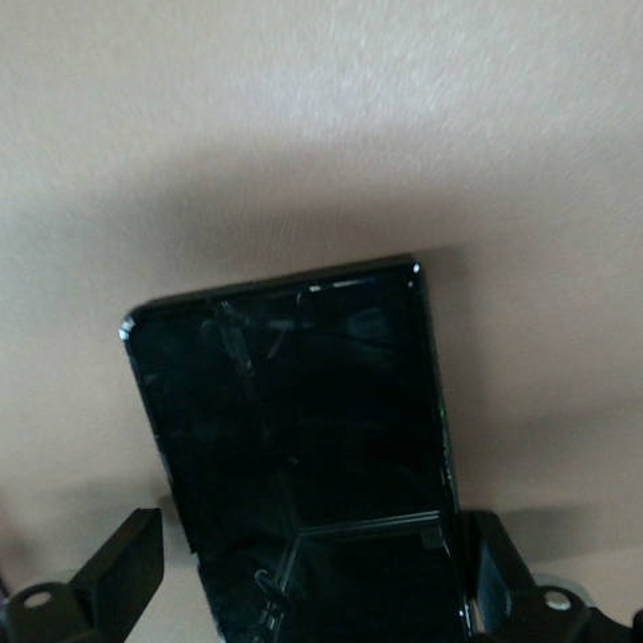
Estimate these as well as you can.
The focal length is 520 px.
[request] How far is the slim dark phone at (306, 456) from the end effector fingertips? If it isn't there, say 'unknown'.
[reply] Around 5.1 cm
